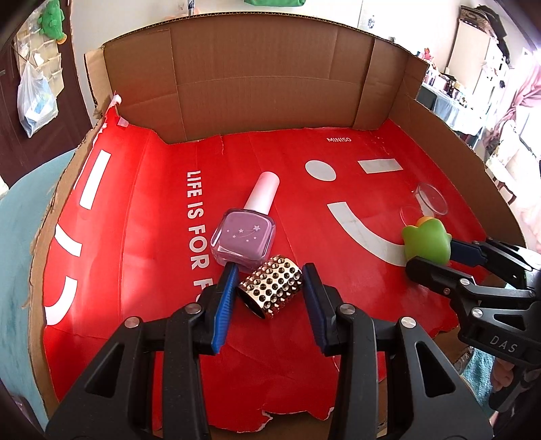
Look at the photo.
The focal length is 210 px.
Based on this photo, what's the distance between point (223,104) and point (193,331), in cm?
~20.3 cm
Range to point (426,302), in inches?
~4.7 in
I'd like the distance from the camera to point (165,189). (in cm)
~16.5 cm
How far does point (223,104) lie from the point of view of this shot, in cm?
~19.1 cm
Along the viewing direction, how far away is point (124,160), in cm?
~14.5 cm
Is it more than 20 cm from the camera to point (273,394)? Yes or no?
no
